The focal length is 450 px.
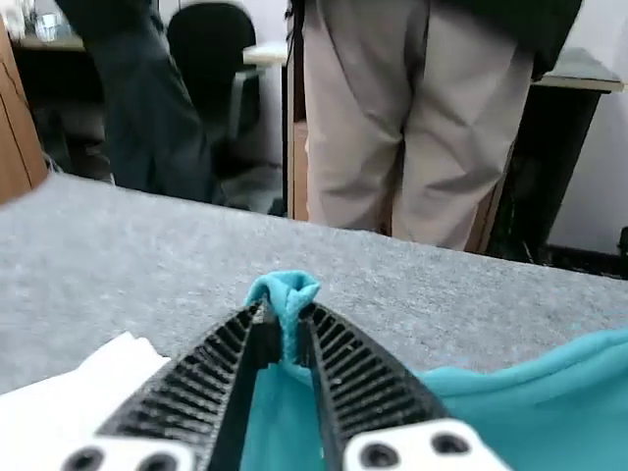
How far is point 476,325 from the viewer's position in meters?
0.328

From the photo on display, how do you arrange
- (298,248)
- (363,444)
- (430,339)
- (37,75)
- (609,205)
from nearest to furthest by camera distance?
(363,444) → (430,339) → (298,248) → (609,205) → (37,75)

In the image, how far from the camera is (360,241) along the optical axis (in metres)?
0.431

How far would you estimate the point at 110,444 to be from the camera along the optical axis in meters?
0.072

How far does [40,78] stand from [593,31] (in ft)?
7.540

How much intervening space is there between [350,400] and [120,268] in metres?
0.379

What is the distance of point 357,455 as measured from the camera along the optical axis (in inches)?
2.77

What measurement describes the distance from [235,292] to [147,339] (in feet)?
0.253

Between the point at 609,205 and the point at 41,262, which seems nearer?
the point at 41,262

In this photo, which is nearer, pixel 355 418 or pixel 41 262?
pixel 355 418

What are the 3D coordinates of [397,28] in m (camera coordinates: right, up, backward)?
(0.119, 0.251, -0.559)

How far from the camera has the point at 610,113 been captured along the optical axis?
3.963ft

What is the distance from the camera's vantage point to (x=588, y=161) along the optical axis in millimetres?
1285

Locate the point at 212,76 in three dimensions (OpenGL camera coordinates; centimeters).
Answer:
(-38.1, 65.0, -189.2)

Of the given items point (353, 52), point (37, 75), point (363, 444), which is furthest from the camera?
point (37, 75)

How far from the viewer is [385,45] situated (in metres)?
0.573

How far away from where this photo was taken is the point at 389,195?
2.415 feet

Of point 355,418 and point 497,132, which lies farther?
point 497,132

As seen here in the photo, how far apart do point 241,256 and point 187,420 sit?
0.339 metres

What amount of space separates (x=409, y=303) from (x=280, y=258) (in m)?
0.127

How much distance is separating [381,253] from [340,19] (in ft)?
1.081

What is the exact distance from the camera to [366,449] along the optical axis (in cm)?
7.2

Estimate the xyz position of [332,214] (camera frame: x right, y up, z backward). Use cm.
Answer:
(4.9, 2.6, -73.7)
